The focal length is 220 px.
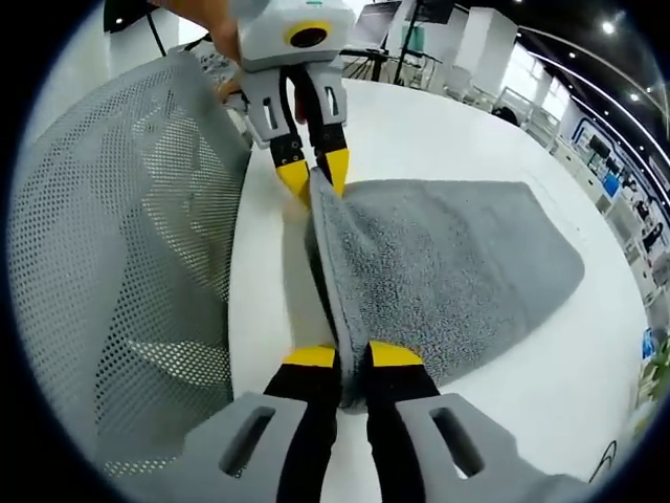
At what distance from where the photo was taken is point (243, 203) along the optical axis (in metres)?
0.192

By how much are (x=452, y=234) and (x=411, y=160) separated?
138 millimetres

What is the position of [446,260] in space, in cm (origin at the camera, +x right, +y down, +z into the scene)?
(8.2, 1.1, 16.9)

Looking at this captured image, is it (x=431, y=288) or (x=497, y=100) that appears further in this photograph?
(x=497, y=100)

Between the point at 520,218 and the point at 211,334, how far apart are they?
0.350m

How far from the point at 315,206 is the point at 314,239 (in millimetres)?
26

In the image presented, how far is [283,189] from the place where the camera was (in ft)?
0.686

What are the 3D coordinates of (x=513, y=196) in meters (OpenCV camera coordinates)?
(0.242, -0.074, 0.249)

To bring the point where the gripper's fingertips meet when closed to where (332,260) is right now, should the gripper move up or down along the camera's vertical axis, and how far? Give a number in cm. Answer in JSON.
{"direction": "up", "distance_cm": 4.7}

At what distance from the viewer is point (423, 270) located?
0.529 feet

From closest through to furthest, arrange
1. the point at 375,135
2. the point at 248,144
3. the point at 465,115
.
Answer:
the point at 248,144 → the point at 375,135 → the point at 465,115

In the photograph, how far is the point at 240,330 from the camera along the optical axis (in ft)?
0.413

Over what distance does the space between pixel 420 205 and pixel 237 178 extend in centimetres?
19.6

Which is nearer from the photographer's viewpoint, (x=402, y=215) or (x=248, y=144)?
(x=402, y=215)

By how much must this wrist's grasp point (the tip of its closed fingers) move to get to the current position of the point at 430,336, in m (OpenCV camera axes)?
(0.045, 0.004, 0.004)

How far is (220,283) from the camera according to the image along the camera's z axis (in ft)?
0.480

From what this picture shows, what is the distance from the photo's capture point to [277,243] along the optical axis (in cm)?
17.1

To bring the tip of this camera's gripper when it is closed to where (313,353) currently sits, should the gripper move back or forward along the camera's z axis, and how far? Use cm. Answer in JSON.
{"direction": "back", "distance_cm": 3.1}

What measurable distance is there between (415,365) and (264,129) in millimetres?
185

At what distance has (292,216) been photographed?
0.621 ft

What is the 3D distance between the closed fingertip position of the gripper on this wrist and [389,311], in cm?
2.5

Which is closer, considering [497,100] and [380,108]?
[380,108]

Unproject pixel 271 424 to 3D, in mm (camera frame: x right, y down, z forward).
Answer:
(-21, 51, 46)

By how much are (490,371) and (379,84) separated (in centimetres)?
78.7

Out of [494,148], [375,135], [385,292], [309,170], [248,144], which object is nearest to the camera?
[385,292]

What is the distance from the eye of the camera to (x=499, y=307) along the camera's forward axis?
0.148 m

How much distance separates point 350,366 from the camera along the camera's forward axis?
0.099 m
